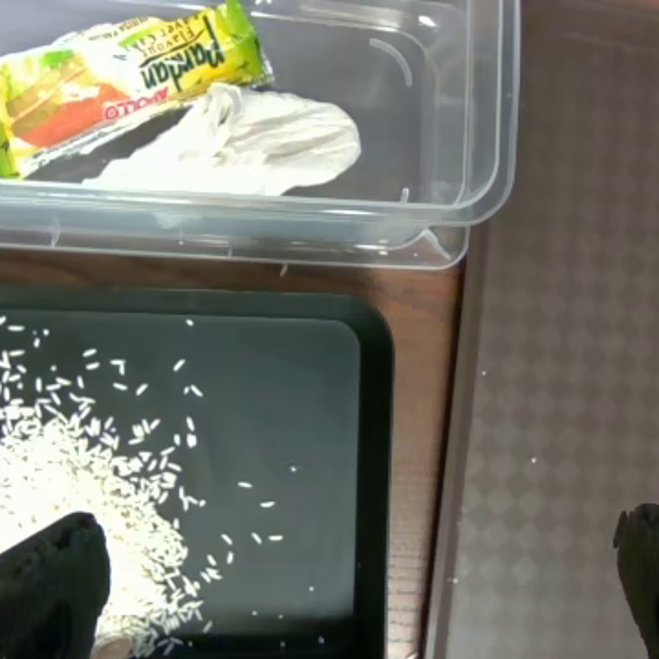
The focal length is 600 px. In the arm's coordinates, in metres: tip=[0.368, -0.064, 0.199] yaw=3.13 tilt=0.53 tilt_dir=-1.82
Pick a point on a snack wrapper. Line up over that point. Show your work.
Snack wrapper: pixel (63, 94)
Going straight down, the gripper lands at: (298, 421)
Error right in the image: about -0.112 m
Error up in the image: about 0.152 m
Image right, in the arm's axes = (cos(yaw), sin(yaw)) = (cos(3.13), sin(3.13)) = (-1.000, 0.012)
Image up, in the arm's axes = (-sin(yaw), cos(yaw)) = (-0.012, -1.000)
Move = error right * image right + error up * image up = -0.112 * (-1.000, 0.012) + 0.152 * (-0.012, -1.000) = (0.110, -0.153) m
New position = tip + move = (0.368, -0.064) + (0.110, -0.153) = (0.478, -0.217) m
Length of the move = sqrt(0.110^2 + (-0.153)^2) = 0.188 m
Lined up before moving (within 0.02 m)? 0.188 >= 0.02, so no
